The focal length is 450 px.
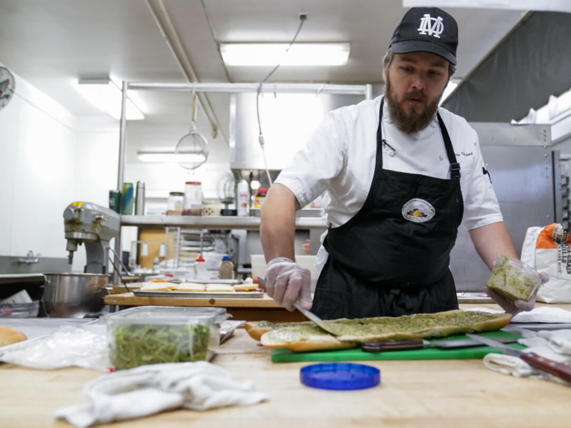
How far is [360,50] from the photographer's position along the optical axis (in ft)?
16.9

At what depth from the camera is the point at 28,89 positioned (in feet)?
20.4

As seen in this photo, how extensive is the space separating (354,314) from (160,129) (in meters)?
7.04

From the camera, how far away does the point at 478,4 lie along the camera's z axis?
6.44 feet

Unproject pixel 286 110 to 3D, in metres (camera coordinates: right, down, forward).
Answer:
(0.01, -1.13, 4.98)

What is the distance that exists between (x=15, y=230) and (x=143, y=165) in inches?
189

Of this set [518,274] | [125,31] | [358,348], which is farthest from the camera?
[125,31]

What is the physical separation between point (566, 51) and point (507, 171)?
1063mm

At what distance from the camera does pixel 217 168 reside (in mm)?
10546

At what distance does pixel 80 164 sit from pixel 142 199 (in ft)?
16.0

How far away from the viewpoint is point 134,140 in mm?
8647

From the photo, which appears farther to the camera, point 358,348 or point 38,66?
point 38,66

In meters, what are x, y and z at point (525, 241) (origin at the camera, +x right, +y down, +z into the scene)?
(1.51, 0.17, 2.83)

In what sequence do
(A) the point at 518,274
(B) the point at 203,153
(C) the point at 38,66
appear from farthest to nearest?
(C) the point at 38,66
(B) the point at 203,153
(A) the point at 518,274

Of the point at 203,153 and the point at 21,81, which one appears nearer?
the point at 203,153

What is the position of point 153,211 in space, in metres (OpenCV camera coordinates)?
(-3.24, -0.05, 11.20)

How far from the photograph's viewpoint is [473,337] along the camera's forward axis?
3.59 ft

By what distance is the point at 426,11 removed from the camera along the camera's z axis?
156 cm

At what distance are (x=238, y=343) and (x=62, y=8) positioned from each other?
4437 millimetres

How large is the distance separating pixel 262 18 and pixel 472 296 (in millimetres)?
3309

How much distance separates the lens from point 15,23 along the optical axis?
4.69 metres

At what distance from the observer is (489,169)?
10.5 feet
